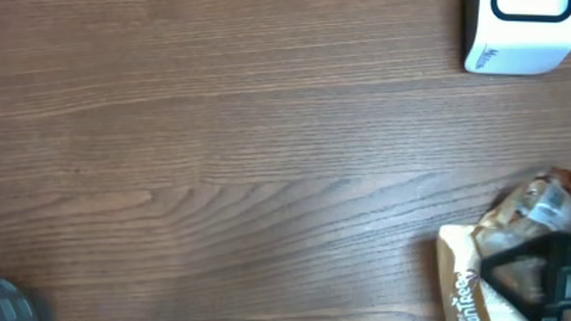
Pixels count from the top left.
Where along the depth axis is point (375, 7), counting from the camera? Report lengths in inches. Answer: 18.1 in.
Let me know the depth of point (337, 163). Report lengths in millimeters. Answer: 430 mm.
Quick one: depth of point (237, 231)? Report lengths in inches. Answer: 16.8 in.
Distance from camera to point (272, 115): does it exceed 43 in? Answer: No.
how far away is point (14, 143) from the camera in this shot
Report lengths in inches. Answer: 18.3 in.
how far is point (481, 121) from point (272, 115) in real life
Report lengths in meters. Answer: 0.201 m.
